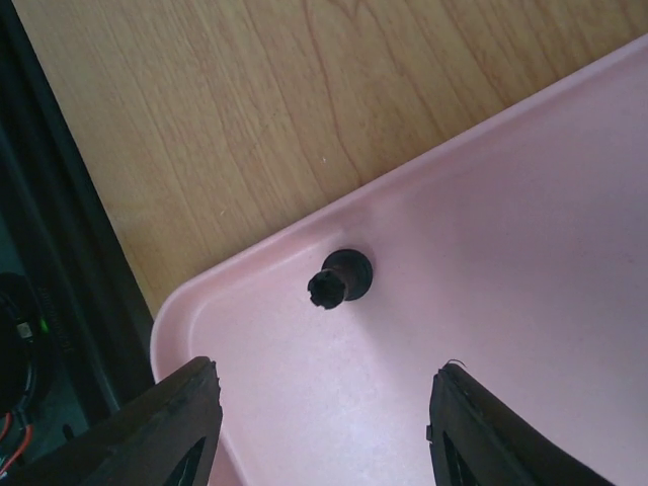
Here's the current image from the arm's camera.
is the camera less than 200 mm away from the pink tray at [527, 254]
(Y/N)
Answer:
Y.
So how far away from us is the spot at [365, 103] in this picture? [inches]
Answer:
5.2 in.
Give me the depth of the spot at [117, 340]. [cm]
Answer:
19.1 cm.
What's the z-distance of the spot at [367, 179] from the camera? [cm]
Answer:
13.4 cm.
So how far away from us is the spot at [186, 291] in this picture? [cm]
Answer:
14.4 cm.
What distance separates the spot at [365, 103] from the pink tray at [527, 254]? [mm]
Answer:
70 mm.
